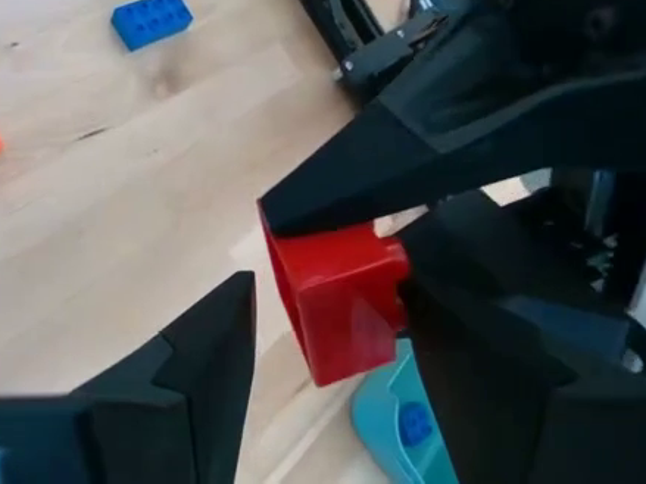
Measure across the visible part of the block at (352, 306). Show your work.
Physical span ~ 3.4 cm
Edge pixels: (330, 231), (371, 368)
Span in pixels = sqrt((371 - 330)**2 + (368 - 231)**2) = 143 px
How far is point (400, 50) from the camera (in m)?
0.55
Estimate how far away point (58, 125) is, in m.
0.38
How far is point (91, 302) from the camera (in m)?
0.36
